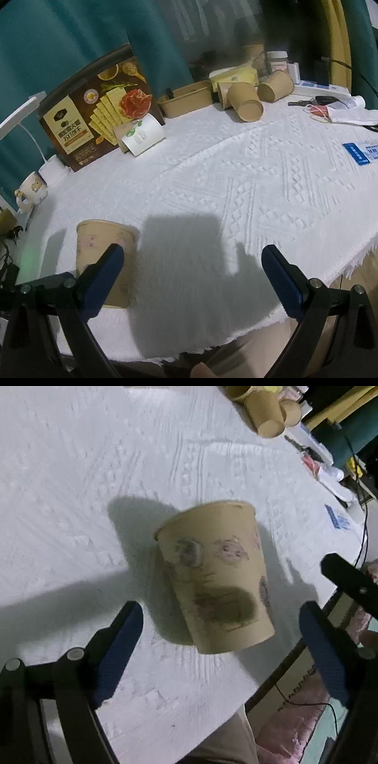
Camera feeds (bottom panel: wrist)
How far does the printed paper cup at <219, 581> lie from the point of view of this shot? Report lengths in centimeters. I'd say 13.3cm.
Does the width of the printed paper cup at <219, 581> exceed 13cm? No.
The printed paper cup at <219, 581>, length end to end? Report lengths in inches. 3.4in.
